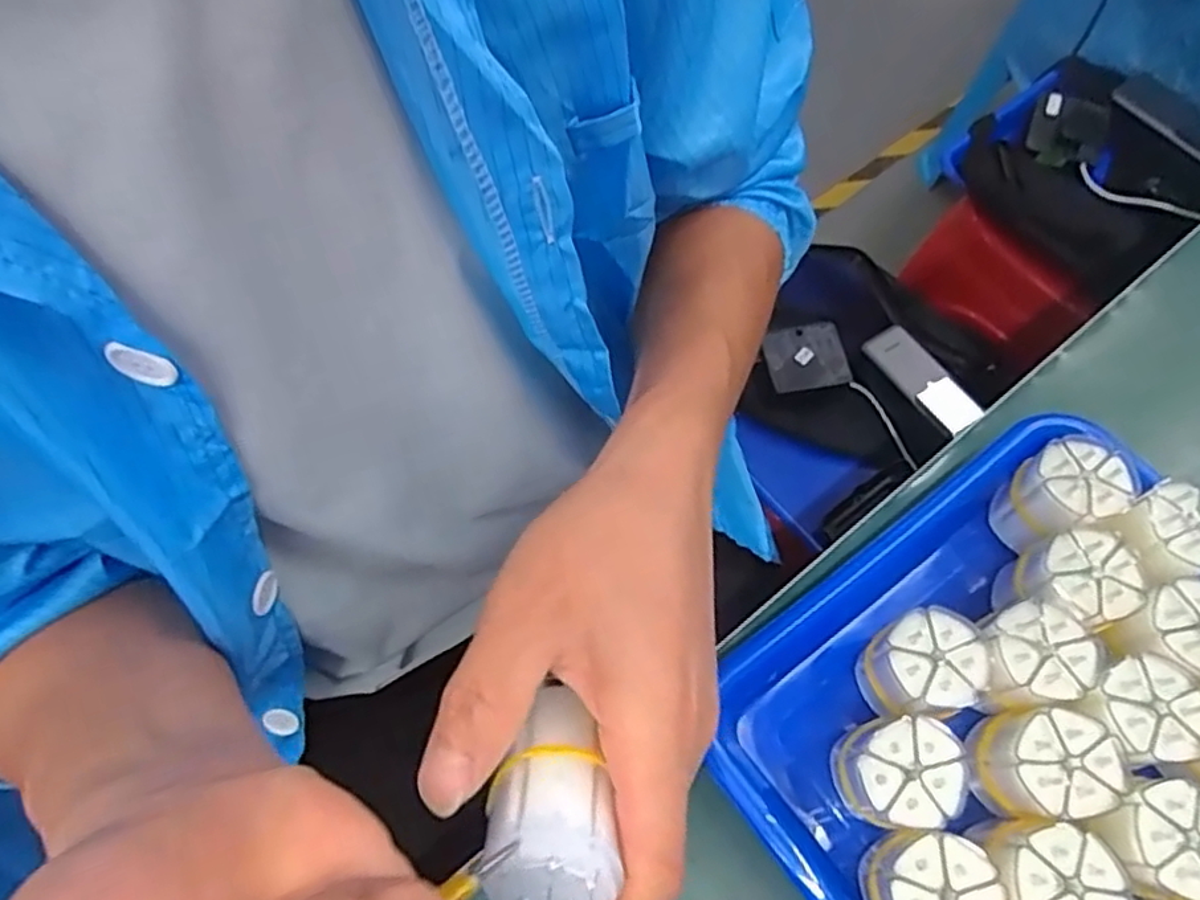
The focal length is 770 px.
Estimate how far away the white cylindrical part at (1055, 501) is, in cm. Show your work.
Endpoints: (988, 521), (1129, 466)
Actual size ≈ 6.9 cm
Apparent size = √((1129 - 988)² + (521 - 466)²) = 151 px
Distance = focal length × actual size / apparent size = 770 × 6.9 / 151 = 35.2 cm
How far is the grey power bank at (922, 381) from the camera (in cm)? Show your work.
Endpoints: (878, 333), (970, 425)
Actual size ≈ 12.5 cm
Apparent size = √((970 - 878)² + (425 - 333)²) = 130 px
Distance = focal length × actual size / apparent size = 770 × 12.5 / 130 = 74.0 cm
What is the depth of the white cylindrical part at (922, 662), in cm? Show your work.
Endpoints: (855, 666), (990, 666)
Actual size ≈ 5.7 cm
Apparent size = 990 - 855 = 135 px
Distance = focal length × actual size / apparent size = 770 × 5.7 / 135 = 32.5 cm
